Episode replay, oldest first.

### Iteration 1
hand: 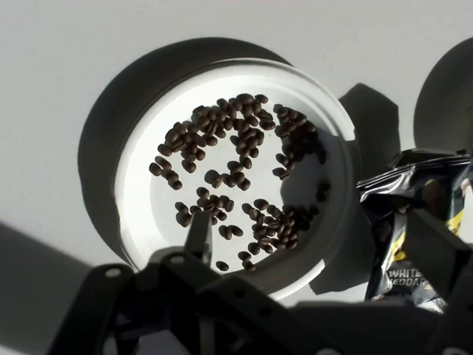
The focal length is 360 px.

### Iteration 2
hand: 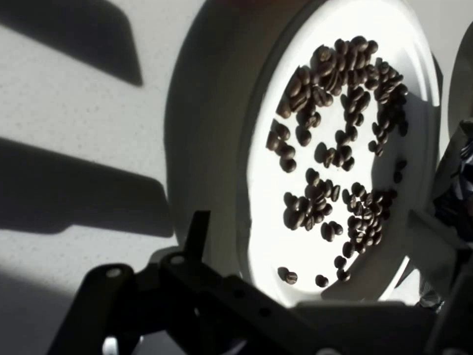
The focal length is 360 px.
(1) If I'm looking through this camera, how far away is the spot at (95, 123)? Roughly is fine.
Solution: Approx. 13cm
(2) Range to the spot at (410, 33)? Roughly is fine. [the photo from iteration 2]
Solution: Approx. 23cm
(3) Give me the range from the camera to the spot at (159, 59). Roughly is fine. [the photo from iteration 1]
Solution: Approx. 28cm
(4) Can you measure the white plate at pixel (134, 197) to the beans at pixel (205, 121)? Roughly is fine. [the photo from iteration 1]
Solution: Approx. 9cm
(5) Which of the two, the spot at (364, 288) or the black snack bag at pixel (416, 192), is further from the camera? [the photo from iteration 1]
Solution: The spot at (364, 288)
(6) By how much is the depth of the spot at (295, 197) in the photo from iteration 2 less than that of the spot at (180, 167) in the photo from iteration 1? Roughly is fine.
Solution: 10cm
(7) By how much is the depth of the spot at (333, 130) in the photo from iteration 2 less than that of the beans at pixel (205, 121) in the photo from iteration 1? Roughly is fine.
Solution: 8cm
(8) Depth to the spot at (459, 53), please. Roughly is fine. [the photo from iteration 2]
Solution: Approx. 34cm
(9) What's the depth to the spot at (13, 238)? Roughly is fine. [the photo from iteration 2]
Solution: Approx. 12cm
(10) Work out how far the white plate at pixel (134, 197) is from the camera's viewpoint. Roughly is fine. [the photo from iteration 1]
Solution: Approx. 30cm
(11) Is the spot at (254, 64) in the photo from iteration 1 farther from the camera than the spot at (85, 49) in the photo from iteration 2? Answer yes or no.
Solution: Yes
